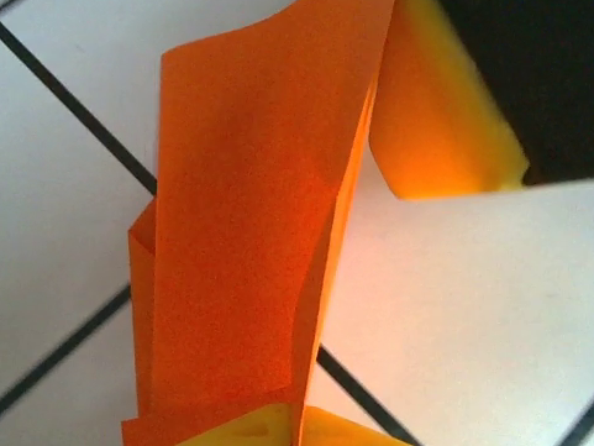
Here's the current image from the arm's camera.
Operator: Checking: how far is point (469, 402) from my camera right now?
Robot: About 115 mm
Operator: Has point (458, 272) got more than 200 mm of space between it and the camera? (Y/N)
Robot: N
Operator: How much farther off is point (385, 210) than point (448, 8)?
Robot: About 66 mm
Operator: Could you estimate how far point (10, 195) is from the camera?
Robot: About 132 mm
